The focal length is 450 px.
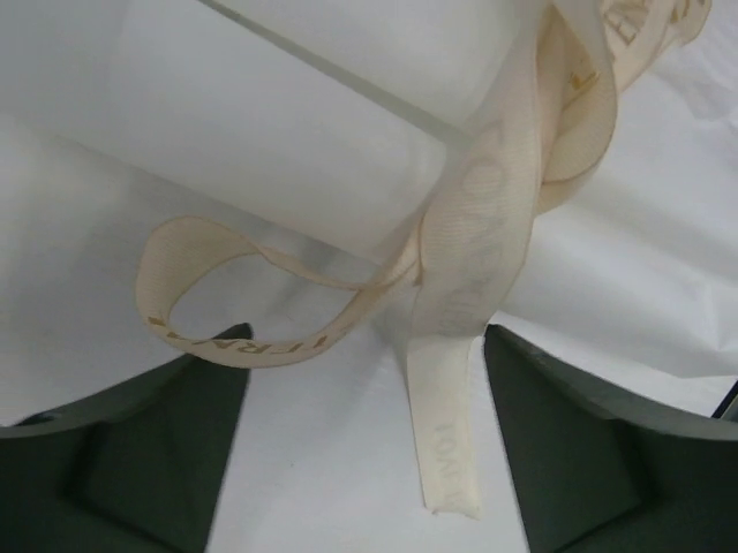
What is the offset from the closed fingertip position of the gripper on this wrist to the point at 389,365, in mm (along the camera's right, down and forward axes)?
(9, 17, 41)

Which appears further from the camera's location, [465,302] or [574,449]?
[465,302]

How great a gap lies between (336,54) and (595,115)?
0.06 meters

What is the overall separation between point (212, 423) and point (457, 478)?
0.473 feet

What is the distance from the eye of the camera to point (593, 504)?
0.253ft

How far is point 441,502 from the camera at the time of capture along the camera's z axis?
0.22m

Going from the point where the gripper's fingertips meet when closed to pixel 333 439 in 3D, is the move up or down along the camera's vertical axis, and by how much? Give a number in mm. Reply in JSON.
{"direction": "down", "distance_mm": 50}

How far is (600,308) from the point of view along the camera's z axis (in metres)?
0.14

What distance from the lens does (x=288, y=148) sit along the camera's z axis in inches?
4.02

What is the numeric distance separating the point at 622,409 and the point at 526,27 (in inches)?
3.09

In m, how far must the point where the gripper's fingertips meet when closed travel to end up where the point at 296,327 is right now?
0.04

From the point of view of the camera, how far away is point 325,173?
0.348 ft

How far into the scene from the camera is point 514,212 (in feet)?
0.33

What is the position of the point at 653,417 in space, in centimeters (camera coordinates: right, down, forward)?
(4.6, 2.2, 7.3)

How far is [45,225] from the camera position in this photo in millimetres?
145

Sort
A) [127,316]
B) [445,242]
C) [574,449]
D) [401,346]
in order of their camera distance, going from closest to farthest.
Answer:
1. [574,449]
2. [445,242]
3. [127,316]
4. [401,346]

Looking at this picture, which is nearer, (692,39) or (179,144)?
(179,144)

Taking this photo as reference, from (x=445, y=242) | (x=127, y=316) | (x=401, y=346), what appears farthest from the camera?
(x=401, y=346)

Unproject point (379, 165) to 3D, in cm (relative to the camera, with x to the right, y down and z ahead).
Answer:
(0.2, -2.8, 10.6)

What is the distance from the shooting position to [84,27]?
3.43 inches

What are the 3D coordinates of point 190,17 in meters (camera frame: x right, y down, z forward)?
(-0.036, -0.053, 0.089)

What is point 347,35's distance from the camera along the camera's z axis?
93mm

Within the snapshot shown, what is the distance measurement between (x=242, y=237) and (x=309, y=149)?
6.1 centimetres

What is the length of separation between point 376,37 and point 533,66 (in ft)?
0.11

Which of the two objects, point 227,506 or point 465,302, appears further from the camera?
point 227,506

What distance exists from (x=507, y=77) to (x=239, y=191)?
2.63 inches

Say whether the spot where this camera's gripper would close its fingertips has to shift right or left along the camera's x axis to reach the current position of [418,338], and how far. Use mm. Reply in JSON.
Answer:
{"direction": "right", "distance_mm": 19}
